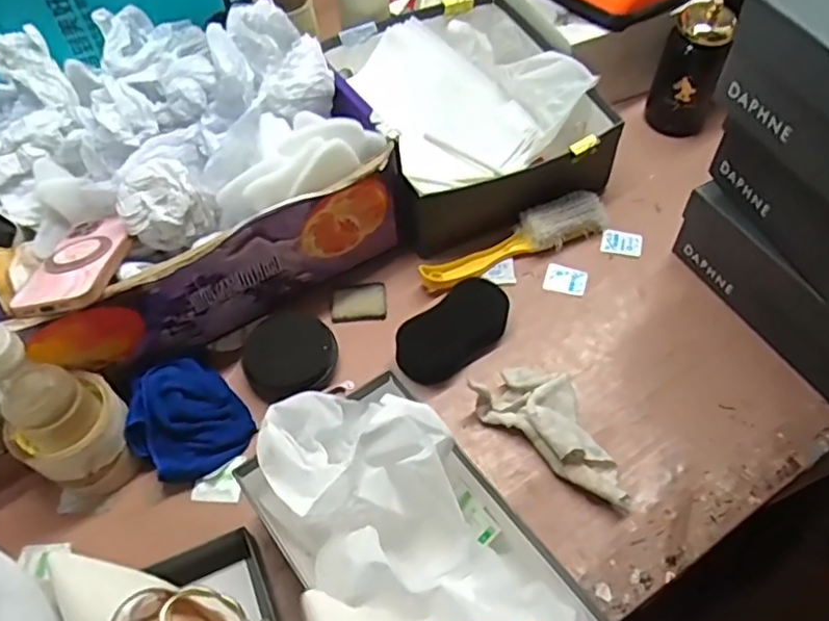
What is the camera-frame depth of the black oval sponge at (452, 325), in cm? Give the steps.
Opposite edges: (400, 370), (505, 293)
Real size across the line of sight ≈ 13.5 cm
Size in the image = sqrt((505 - 400)^2 + (370 - 293)^2) = 130 px
Focal length ≈ 640 px
Distance from the camera = focal length * real size / size in the image = 640 * 13.5 / 130 = 66.5 cm
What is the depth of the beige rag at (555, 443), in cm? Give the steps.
Opposite edges: (467, 383), (628, 497)
Real size across the line of sight ≈ 18.5 cm
Size in the image = sqrt((628 - 467)^2 + (497 - 383)^2) = 197 px
Distance from the camera = focal length * real size / size in the image = 640 * 18.5 / 197 = 60.1 cm
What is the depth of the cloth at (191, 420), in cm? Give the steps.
Opposite edges: (143, 374), (222, 466)
Real size across the line of sight ≈ 11.4 cm
Size in the image = sqrt((222 - 143)^2 + (466 - 374)^2) = 121 px
Distance from the camera = focal length * real size / size in the image = 640 * 11.4 / 121 = 60.3 cm
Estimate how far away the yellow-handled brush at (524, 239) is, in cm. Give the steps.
Opposite edges: (420, 276), (603, 205)
Real size across the line of sight ≈ 22.2 cm
Size in the image = sqrt((603 - 420)^2 + (276 - 205)^2) = 196 px
Distance from the camera = focal length * real size / size in the image = 640 * 22.2 / 196 = 72.5 cm
